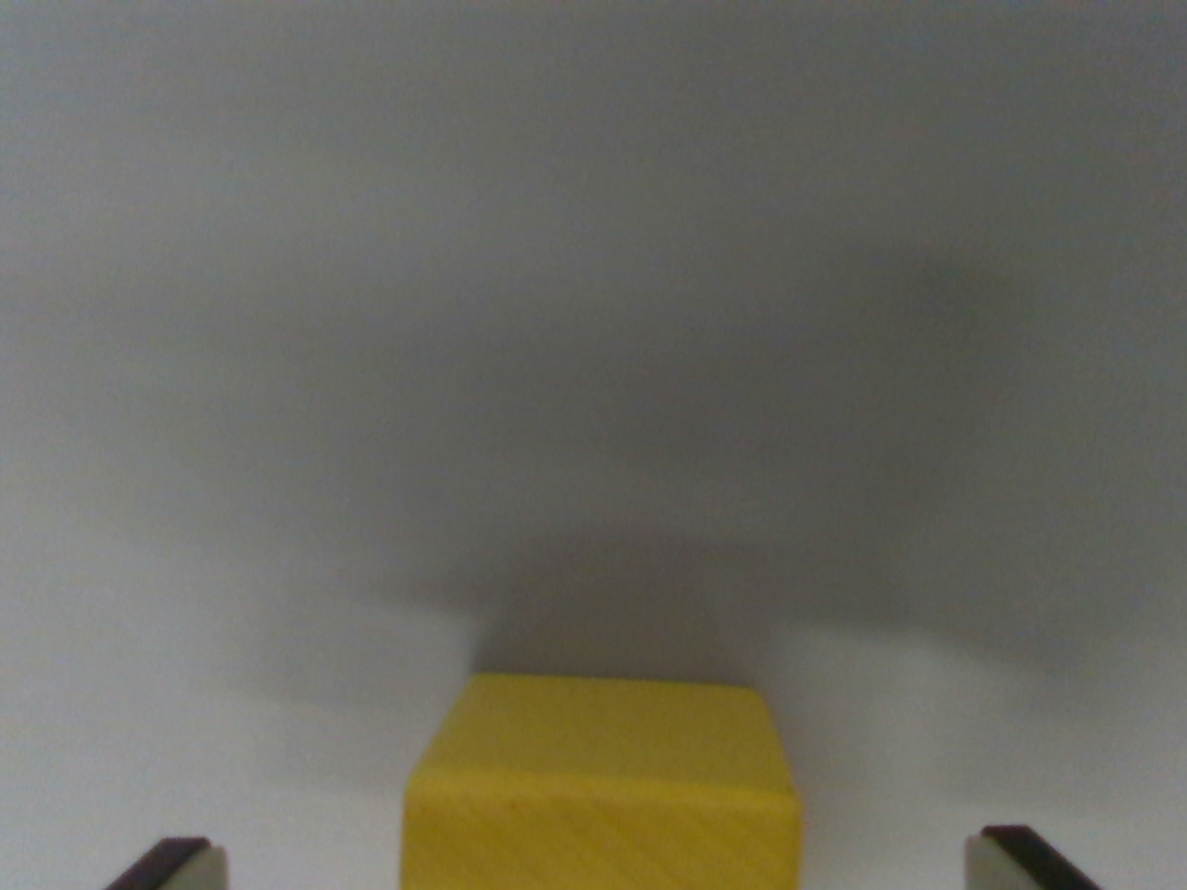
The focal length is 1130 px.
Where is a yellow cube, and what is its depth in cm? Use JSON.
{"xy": [559, 783], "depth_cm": 12.2}
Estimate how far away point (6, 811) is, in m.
0.168
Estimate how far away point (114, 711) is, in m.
0.166
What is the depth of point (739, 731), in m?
0.143
